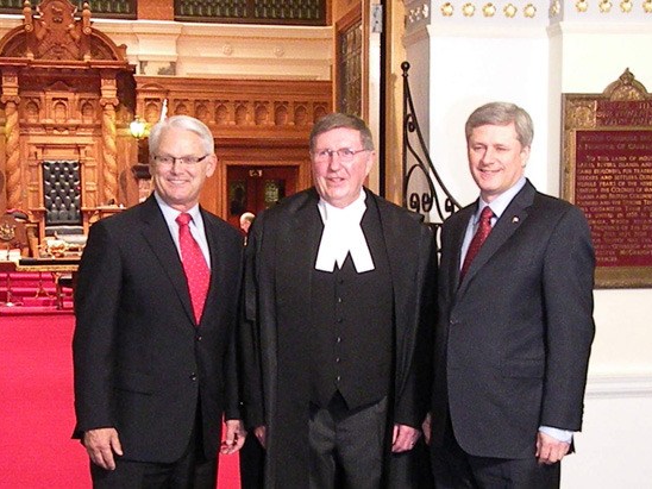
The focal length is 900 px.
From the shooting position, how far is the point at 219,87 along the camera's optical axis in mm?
15223

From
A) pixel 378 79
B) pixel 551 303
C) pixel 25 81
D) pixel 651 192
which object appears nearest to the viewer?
pixel 551 303

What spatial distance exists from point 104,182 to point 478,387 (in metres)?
13.2

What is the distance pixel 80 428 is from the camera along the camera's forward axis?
3105 mm

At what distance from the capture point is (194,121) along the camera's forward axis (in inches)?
124

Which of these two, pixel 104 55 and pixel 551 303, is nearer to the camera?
pixel 551 303

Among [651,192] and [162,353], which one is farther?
[651,192]

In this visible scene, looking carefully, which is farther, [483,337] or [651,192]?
[651,192]

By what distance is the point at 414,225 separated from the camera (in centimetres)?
345

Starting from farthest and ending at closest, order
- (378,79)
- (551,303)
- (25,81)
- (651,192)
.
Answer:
(25,81) → (378,79) → (651,192) → (551,303)

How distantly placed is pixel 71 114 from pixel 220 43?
2.83 metres

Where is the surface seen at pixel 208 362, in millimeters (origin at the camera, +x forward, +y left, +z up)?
(3198, 418, -420)

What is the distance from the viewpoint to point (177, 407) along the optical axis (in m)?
3.16

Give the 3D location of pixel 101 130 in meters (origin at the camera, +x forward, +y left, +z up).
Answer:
(15.47, 3.86, 1.97)

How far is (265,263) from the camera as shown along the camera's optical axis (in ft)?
11.1

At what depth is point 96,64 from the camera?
15.0 metres

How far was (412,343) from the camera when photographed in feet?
11.0

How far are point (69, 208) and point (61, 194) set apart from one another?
280 mm

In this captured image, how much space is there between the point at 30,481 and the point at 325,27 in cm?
1173

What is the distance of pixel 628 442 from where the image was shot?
16.1 feet

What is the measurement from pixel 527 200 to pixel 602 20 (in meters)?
1.98

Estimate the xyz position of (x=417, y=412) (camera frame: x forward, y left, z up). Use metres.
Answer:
(3.39, -0.35, -0.64)

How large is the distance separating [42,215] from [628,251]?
12.2 metres
